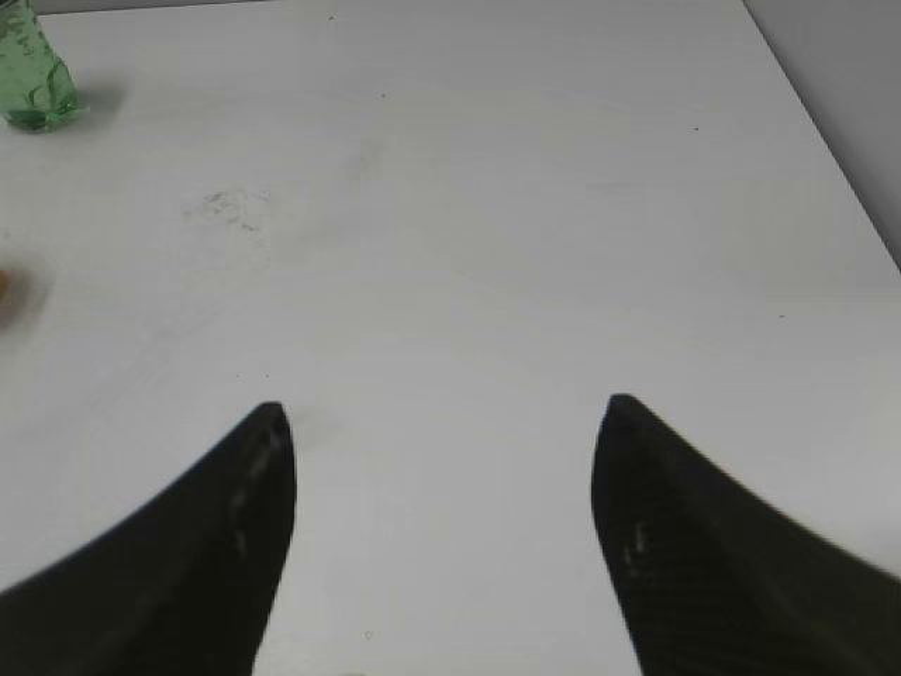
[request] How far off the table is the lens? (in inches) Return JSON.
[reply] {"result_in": 13.1}
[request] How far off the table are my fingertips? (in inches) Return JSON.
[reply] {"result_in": 8.7}
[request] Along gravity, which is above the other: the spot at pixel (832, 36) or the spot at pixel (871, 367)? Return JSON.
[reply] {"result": "spot at pixel (832, 36)"}
